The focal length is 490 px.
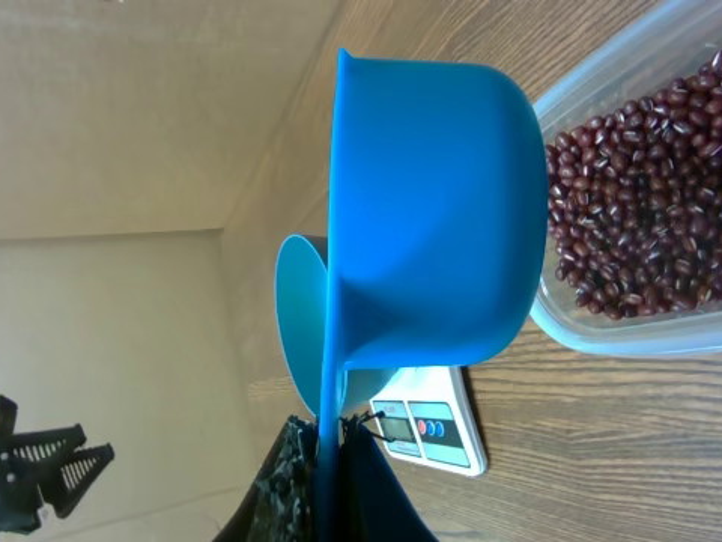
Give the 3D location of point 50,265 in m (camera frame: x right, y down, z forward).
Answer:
(-0.590, -0.010, 0.896)

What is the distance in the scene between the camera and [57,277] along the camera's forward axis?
90.0cm

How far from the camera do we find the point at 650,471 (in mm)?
272

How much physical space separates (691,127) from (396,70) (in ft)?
0.533

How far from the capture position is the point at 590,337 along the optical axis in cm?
21.0

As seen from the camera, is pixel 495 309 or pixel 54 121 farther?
pixel 54 121

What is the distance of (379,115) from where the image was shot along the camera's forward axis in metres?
0.093

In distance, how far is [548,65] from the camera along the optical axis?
299 millimetres

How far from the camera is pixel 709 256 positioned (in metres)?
0.201

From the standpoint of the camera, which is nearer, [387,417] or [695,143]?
[695,143]

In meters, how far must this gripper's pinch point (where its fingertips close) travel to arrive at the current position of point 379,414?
0.429

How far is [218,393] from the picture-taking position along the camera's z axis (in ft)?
3.428

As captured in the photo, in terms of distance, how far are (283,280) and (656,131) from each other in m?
0.353

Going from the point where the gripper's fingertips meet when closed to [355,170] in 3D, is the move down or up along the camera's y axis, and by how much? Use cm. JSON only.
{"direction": "up", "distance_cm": 5.3}

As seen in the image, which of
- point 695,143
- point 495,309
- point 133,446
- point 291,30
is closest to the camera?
point 495,309

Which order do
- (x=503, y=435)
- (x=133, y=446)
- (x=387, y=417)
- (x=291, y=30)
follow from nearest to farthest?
(x=503, y=435)
(x=387, y=417)
(x=291, y=30)
(x=133, y=446)

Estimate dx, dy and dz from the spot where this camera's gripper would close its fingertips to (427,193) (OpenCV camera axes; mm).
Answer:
(17, -49, -4)

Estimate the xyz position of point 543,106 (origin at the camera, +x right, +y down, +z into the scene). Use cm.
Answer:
(8.0, -7.2, 21.7)

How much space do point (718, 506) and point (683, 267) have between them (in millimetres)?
128

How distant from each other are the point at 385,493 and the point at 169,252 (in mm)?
1059

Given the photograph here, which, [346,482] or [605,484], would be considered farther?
[605,484]

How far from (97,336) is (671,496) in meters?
0.946

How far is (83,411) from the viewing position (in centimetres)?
89.1

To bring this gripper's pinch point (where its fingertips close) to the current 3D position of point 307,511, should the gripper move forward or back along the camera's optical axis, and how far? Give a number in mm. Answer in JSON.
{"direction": "back", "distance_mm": 34}

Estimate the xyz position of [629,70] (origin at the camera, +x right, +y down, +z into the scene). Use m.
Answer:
(0.104, -0.078, 0.192)

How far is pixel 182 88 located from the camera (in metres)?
0.595

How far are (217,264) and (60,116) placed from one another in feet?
1.782
